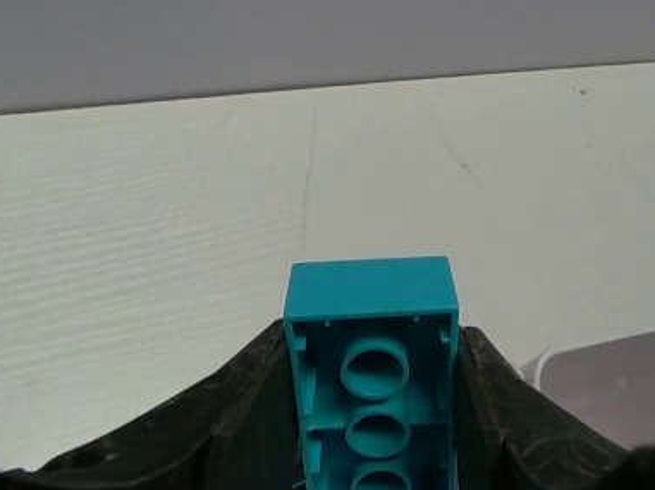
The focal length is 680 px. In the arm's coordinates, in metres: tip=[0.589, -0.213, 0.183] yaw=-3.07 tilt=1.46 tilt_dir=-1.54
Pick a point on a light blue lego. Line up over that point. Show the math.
Light blue lego: at (372, 325)
Spot straight below the gripper: (379, 340)
Error right in the picture: about -0.007 m
Error up in the picture: about -0.005 m (as if seen from straight overhead; perspective puts the point's pixel above the landing spot)
Picture right, in the arm's axes = (cos(yaw), sin(yaw)) = (cos(-3.07), sin(-3.07)) = (-0.997, -0.072)
Picture up, in the arm's axes = (-sin(yaw), cos(yaw)) = (0.072, -0.997)
Move = error right * picture right + error up * picture up = -0.007 * (-0.997, -0.072) + (-0.005) * (0.072, -0.997) = (0.007, 0.005) m
New position = tip + move = (0.589, -0.213) + (0.007, 0.005) = (0.596, -0.208) m
Length of the move = sqrt(0.007^2 + 0.005^2) = 0.009 m
Lined up already (within 0.02 m)? 0.009 < 0.02, so yes
